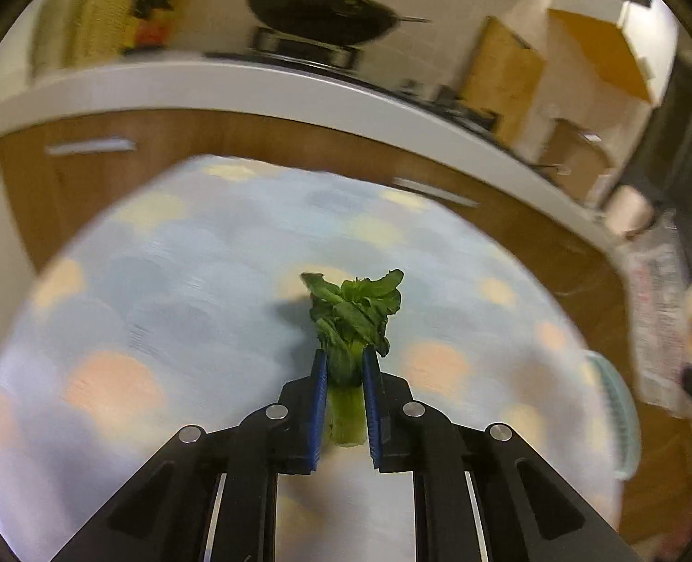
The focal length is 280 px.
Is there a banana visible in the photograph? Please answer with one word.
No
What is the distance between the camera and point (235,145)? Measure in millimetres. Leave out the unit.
278
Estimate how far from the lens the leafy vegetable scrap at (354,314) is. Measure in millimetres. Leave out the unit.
132
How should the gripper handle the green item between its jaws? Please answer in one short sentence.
It should be held gently so that the leaves and stem are not crushed.
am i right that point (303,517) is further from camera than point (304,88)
no
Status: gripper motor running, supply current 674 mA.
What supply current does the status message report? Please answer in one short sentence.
The reported supply current is 674 mA.
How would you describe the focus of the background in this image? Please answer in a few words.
Soft and blurred.
